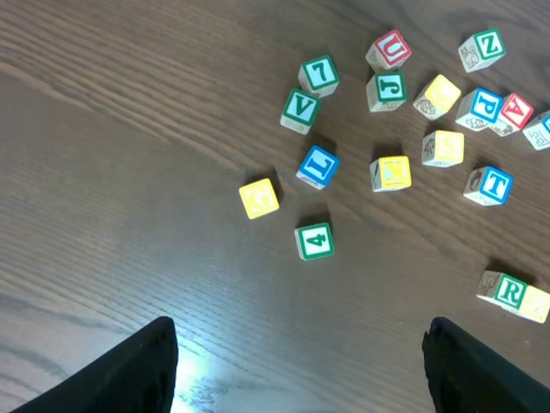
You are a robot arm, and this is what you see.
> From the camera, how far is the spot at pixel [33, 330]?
35.8 cm, roughly.
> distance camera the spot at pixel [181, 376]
About 36.2 cm.
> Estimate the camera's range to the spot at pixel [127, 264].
That's 36.7 cm.
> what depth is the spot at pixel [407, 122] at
It's roughly 39.3 cm from the lens.
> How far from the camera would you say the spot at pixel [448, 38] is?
The camera is 40.3 cm from the spot at pixel [448, 38].
